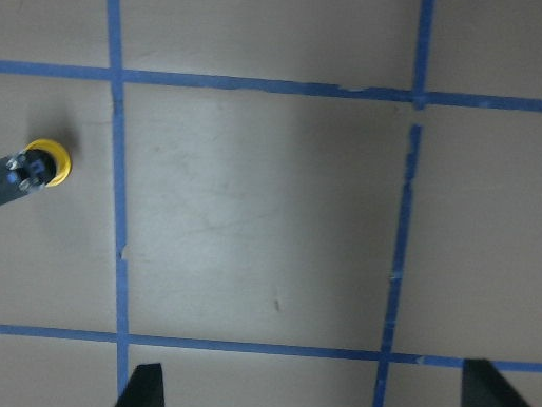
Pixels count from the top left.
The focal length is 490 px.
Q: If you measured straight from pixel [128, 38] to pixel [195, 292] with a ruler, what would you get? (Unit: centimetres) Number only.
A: 21.9
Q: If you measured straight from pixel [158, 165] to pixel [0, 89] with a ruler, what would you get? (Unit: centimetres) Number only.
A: 13.4
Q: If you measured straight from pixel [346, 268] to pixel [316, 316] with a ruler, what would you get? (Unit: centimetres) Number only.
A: 5.4
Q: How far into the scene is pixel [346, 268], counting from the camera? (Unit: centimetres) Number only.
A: 43.2
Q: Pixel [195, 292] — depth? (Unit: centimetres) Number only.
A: 44.0
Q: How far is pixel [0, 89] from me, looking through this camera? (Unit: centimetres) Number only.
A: 38.5
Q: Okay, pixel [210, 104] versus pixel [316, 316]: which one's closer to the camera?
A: pixel [210, 104]
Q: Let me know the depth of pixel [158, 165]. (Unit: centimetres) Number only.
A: 40.4
